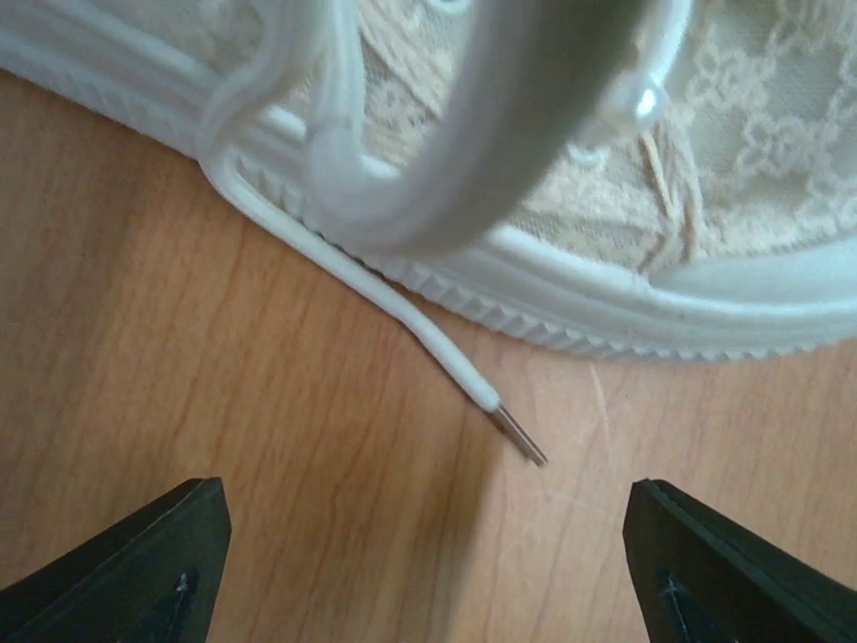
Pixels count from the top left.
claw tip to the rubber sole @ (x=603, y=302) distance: 49mm
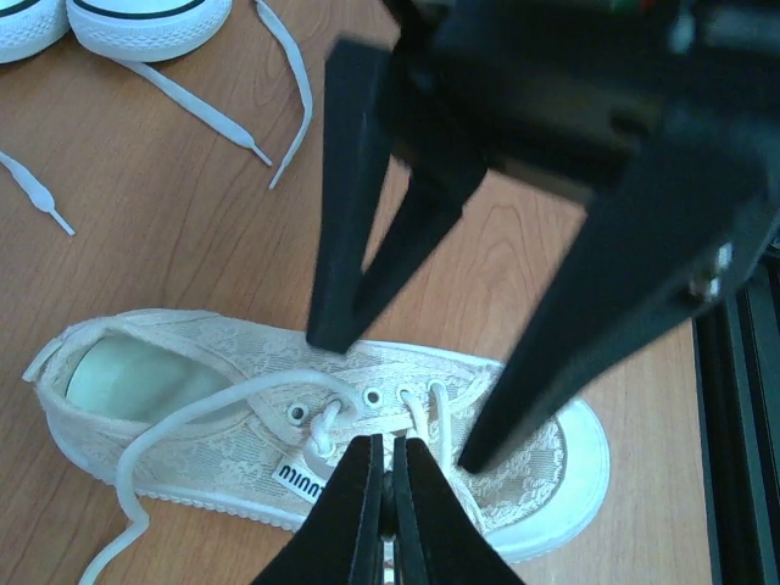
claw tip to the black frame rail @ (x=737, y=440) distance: 293mm
